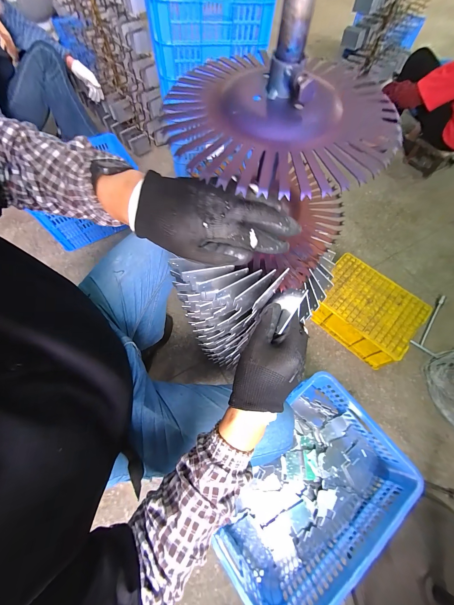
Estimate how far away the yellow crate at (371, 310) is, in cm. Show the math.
Endpoints: (336, 263), (426, 322)
Real size ~ 42.4 cm
Apparent size = sqrt((426 - 336)**2 + (322 - 263)**2) = 108 px
Focal length ~ 230 px
Depth = focal length * real size / apparent size = 230 * 42.4 / 108 = 90.3 cm
